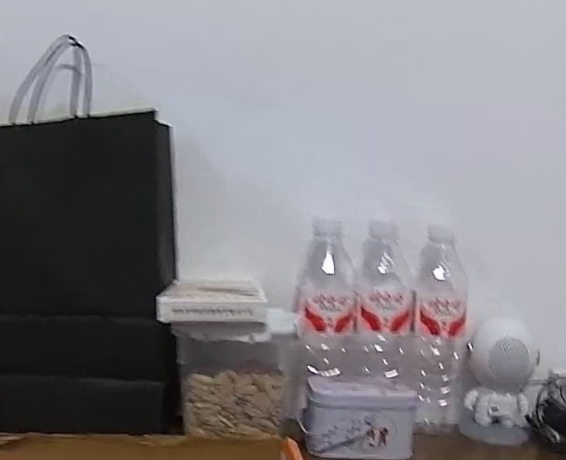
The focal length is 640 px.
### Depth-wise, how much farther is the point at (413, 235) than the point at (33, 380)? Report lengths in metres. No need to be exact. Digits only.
0.13

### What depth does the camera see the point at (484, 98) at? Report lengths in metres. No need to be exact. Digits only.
0.73

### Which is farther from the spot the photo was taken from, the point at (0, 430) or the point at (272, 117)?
point at (272, 117)

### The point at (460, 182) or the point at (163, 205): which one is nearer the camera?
point at (163, 205)

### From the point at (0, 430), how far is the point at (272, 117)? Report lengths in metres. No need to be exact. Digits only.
0.45

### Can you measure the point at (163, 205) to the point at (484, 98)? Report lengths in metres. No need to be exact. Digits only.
0.40

